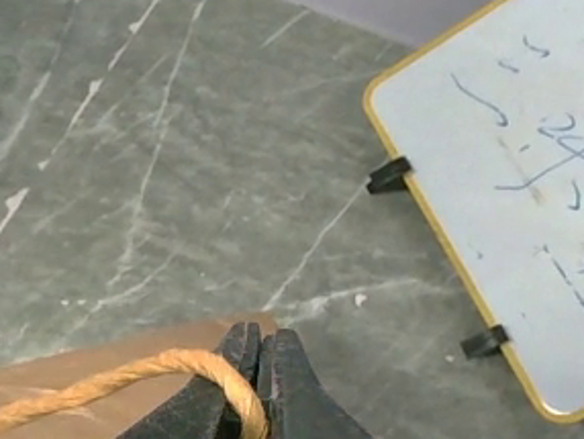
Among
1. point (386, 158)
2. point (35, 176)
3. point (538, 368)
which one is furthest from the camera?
point (386, 158)

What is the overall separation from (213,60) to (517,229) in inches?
11.41

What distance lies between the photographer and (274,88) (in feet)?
2.212

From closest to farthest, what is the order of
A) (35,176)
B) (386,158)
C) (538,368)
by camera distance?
(538,368)
(35,176)
(386,158)

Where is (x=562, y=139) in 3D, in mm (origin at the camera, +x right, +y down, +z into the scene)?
(193, -56, 573)

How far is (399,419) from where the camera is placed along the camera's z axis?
1.776ft

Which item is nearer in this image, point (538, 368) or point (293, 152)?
point (538, 368)

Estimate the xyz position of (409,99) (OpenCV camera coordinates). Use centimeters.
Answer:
(9.1, -9.3, 62.7)

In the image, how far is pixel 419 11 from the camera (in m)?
0.696

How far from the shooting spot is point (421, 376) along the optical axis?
559mm

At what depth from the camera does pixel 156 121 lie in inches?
25.30

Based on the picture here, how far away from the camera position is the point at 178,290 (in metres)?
0.570

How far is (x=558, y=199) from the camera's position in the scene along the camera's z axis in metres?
0.563

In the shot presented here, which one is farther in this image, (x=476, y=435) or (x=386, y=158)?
(x=386, y=158)

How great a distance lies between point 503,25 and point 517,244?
171mm

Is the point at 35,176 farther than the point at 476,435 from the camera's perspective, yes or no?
Yes

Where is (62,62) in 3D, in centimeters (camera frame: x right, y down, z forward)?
(-18.8, -12.8, 66.2)

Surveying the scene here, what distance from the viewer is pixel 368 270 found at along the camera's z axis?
59.7 centimetres

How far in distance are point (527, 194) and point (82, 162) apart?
0.331 m

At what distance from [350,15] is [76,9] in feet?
0.785

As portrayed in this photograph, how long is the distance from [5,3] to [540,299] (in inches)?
19.55

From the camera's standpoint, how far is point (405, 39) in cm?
72.1

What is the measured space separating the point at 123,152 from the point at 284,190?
0.128 m
